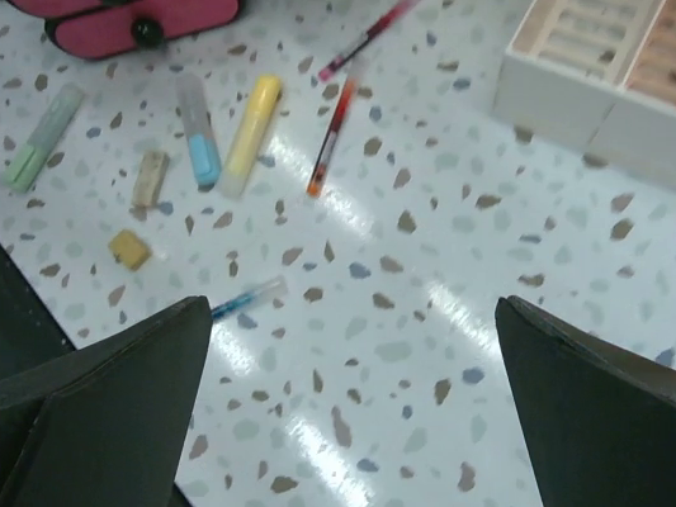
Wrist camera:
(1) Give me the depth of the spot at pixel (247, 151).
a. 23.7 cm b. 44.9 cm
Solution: b
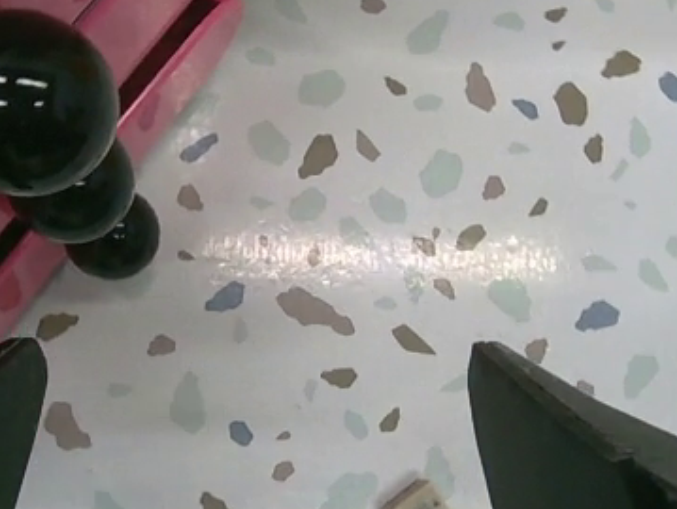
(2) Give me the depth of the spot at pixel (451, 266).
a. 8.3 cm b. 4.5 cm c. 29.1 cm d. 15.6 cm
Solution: c
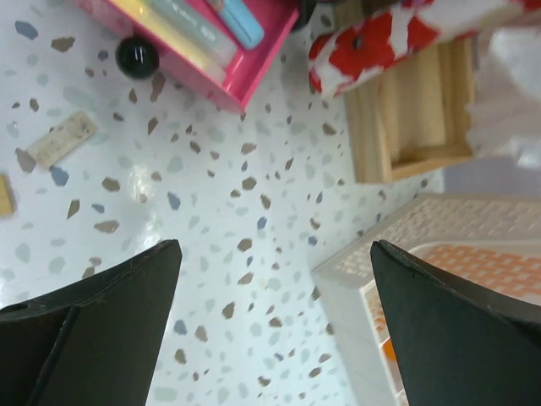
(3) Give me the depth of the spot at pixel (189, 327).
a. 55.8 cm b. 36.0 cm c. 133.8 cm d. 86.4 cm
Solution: b
